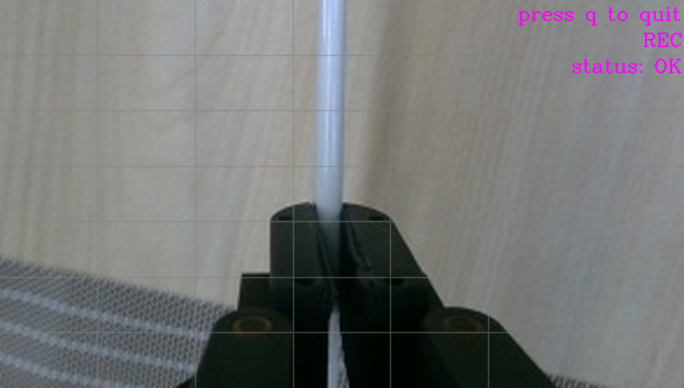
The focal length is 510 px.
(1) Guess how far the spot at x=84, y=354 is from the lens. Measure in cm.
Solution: 17.1 centimeters
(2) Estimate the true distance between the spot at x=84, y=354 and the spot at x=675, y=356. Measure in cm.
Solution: 20.4 centimeters
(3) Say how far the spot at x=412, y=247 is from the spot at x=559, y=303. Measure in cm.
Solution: 5.2 centimeters
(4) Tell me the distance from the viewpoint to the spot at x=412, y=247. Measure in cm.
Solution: 17.1 centimeters
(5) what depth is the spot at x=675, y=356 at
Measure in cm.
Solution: 17.8 centimeters
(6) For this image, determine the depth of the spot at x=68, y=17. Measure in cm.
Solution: 15.9 centimeters
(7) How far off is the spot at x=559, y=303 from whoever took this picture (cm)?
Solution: 17.4 centimeters
